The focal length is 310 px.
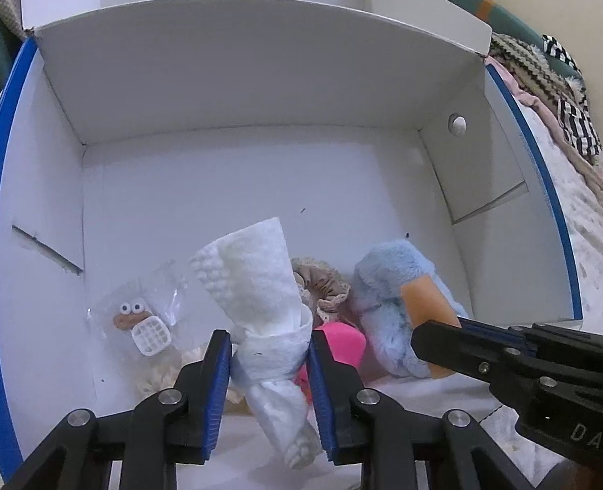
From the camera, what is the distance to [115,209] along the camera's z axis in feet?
0.64

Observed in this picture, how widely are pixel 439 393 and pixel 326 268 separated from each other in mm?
113

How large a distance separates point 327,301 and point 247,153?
13.1cm

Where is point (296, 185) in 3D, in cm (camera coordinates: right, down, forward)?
(-0.4, -4.7, 24.1)

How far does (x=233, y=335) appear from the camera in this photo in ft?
0.35

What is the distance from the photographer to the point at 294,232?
228 millimetres

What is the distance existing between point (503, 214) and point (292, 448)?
242 mm

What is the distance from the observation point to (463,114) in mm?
244

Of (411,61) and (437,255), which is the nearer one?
(411,61)

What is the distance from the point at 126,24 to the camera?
0.12m

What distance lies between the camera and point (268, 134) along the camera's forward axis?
249mm

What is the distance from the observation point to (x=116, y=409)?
0.501ft

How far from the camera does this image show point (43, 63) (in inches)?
4.22

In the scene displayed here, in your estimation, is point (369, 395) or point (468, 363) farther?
point (468, 363)

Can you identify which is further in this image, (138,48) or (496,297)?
(496,297)

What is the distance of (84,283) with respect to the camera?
0.17 metres

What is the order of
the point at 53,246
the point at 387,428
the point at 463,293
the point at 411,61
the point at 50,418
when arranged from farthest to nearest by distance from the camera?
the point at 463,293 → the point at 411,61 → the point at 53,246 → the point at 50,418 → the point at 387,428

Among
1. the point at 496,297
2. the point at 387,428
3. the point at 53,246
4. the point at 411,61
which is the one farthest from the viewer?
the point at 496,297

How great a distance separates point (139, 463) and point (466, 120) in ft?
1.05

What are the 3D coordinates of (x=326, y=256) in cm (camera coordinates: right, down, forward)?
(1.9, 0.9, 23.0)

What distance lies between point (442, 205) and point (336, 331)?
0.18 meters

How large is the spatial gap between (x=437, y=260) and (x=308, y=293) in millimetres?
137

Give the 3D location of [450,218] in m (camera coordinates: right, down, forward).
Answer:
(0.150, -0.028, 0.284)
